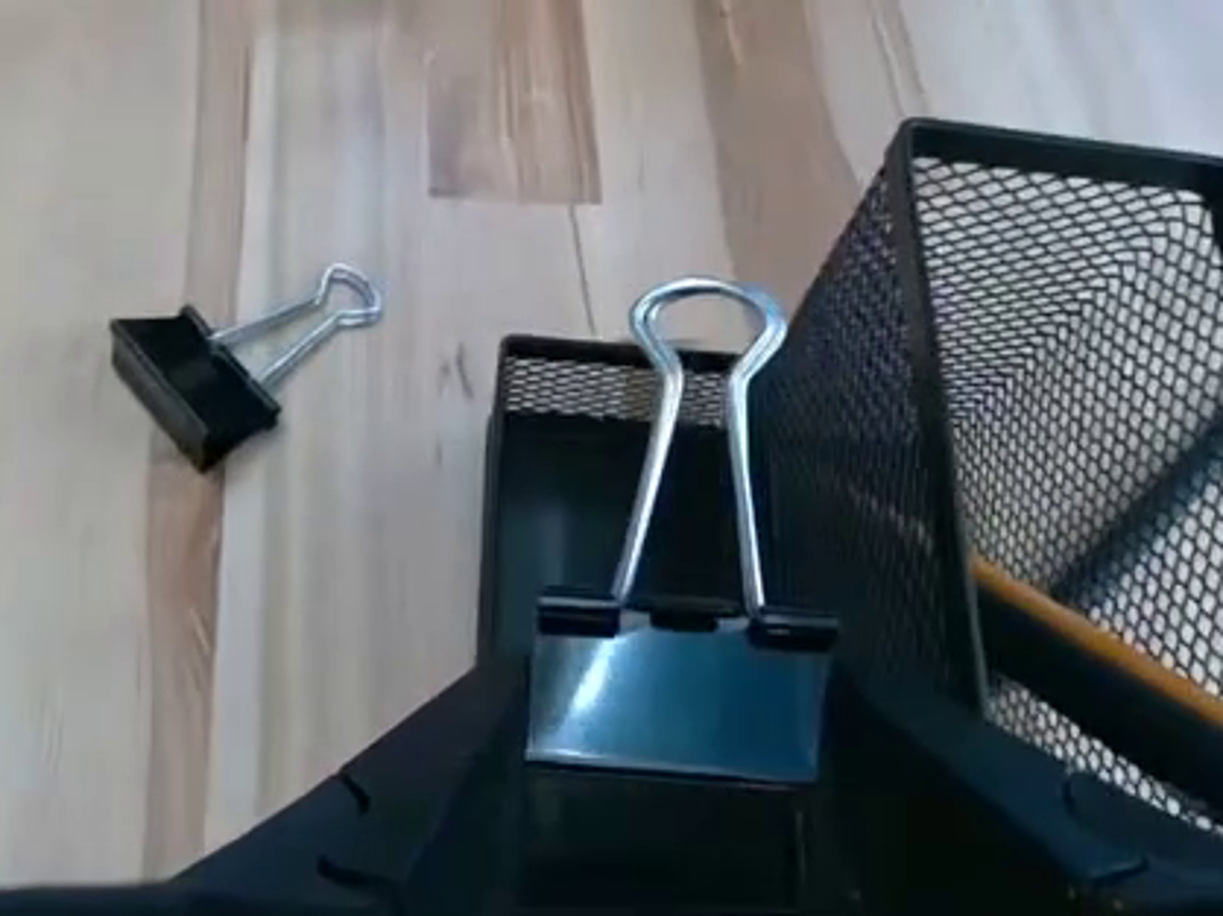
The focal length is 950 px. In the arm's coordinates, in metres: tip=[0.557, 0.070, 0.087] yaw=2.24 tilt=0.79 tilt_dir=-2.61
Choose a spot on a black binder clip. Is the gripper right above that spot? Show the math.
Black binder clip: at (686, 689)
Going straight down, the gripper lands at: (689, 687)
Gap right in the picture ≈ -0.003 m
Gap up in the picture ≈ -0.002 m
Picture right, in the arm's axes = (cos(yaw), sin(yaw)) = (cos(2.24), sin(2.24)) = (-0.620, 0.784)
Picture up, in the arm's axes = (-sin(yaw), cos(yaw)) = (-0.784, -0.620)
Move = gap right * picture right + gap up * picture up = -0.003 * (-0.620, 0.784) + (-0.002) * (-0.784, -0.620) = (0.003, -0.001) m
Target = tip + move = (0.557, 0.070) + (0.003, -0.001) = (0.560, 0.069) m
Distance to move = sqrt(0.003^2 + (-0.001)^2) = 0.003 m
Lined up (within 0.02 m)? 0.003 < 0.02, so yes
